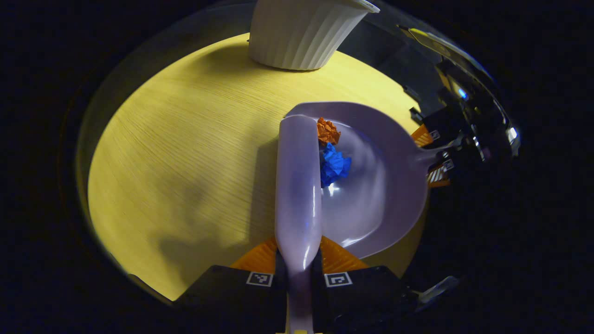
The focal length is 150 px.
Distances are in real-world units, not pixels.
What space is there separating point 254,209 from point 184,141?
150 millimetres

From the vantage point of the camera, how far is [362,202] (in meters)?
0.184

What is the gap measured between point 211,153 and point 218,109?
85 mm

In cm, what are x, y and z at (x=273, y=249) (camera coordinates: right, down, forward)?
(-1.9, 7.4, 10.4)

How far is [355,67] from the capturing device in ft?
0.877

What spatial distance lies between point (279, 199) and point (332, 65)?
343 mm

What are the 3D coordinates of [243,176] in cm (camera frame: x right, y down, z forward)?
(-6.4, 0.8, 17.1)

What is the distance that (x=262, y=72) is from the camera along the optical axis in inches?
8.65

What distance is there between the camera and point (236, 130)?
0.184m

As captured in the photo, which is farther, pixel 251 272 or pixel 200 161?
pixel 200 161

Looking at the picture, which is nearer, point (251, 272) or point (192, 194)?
point (251, 272)

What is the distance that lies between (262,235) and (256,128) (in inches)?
6.16

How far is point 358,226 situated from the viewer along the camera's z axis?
17.1 centimetres

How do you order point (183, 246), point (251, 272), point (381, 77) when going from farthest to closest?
point (381, 77), point (183, 246), point (251, 272)

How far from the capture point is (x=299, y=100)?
215mm

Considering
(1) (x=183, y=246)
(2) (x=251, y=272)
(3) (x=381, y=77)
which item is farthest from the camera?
(3) (x=381, y=77)

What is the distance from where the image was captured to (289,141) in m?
0.127

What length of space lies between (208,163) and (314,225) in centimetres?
15.2

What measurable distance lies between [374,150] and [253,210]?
0.649 ft

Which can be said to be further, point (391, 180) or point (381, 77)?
point (381, 77)

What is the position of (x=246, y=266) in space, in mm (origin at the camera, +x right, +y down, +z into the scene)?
(-35, 77, 78)

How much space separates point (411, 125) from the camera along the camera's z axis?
25.0 centimetres

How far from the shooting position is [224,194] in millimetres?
162
